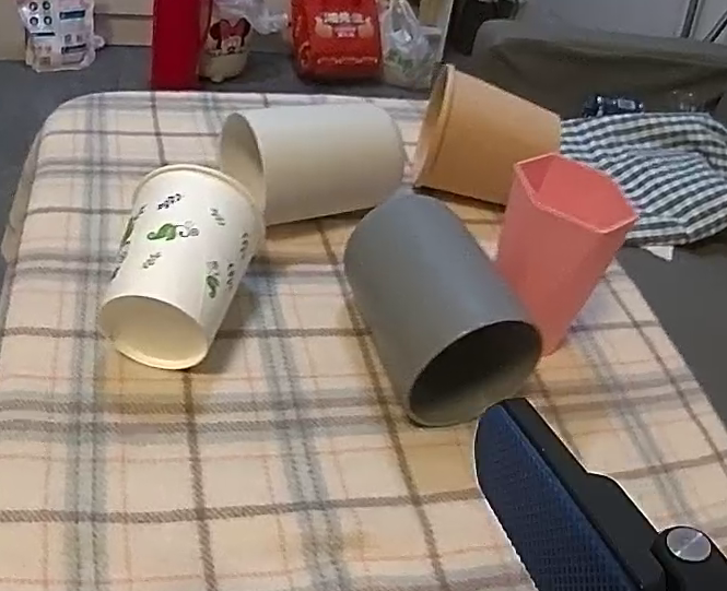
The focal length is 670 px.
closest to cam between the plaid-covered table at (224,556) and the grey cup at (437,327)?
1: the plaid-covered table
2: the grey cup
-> 1
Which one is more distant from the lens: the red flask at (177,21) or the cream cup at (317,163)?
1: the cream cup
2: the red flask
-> 2
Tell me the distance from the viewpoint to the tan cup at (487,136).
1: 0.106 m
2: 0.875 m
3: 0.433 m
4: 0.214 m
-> 3
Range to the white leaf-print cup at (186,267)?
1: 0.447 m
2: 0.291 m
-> 2
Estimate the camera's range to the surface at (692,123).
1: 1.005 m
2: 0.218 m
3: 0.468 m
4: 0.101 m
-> 1
